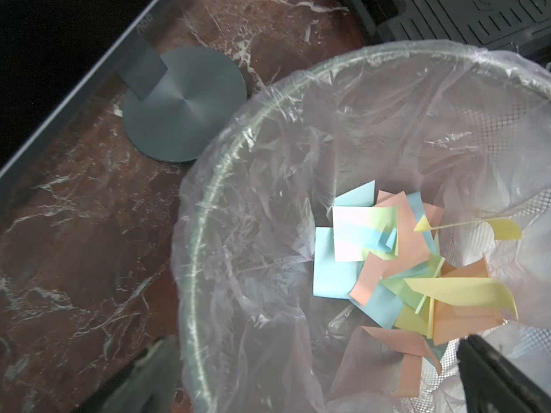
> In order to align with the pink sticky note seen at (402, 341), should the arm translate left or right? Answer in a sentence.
To line up with the pink sticky note seen at (402, 341), the gripper must shift right.
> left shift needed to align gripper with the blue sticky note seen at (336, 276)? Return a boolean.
false
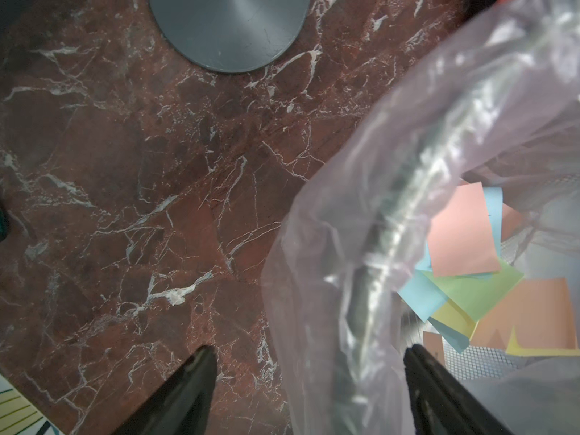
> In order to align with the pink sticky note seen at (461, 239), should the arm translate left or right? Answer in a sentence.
To line up with the pink sticky note seen at (461, 239), the gripper must shift right.
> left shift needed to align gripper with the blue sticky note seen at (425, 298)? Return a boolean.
false
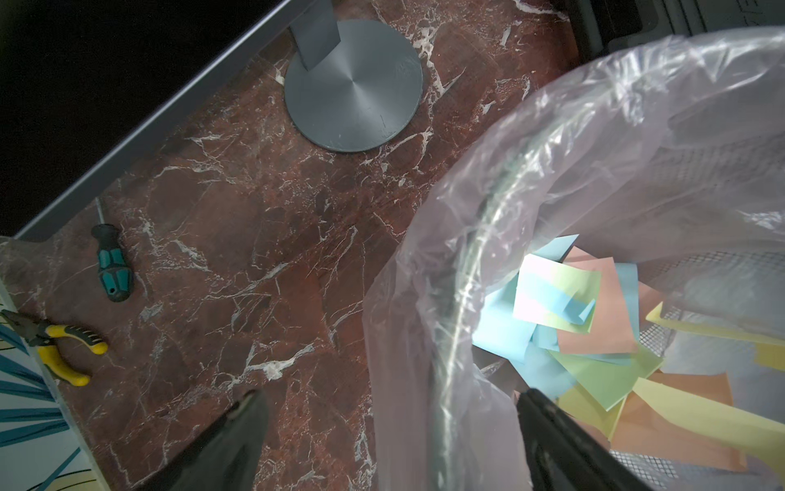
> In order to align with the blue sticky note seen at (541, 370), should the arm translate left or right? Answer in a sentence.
To line up with the blue sticky note seen at (541, 370), the gripper must shift right.
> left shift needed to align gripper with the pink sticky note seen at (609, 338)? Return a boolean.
false
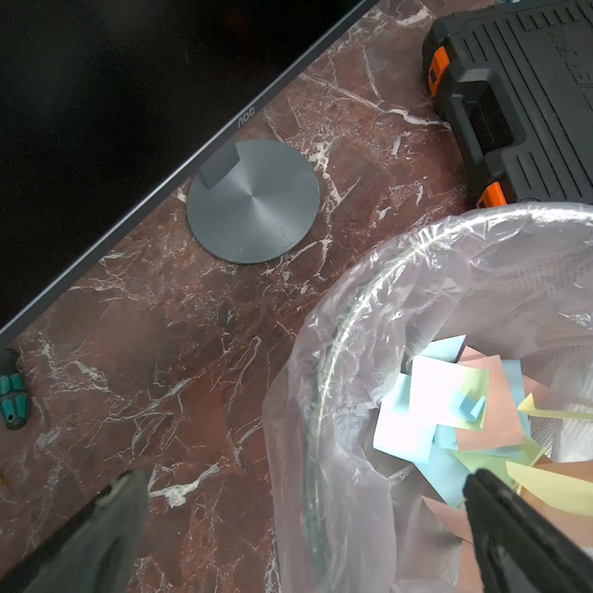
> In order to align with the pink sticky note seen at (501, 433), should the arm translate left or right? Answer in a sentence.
To line up with the pink sticky note seen at (501, 433), the gripper must shift right.
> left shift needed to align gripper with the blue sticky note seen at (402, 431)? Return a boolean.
false
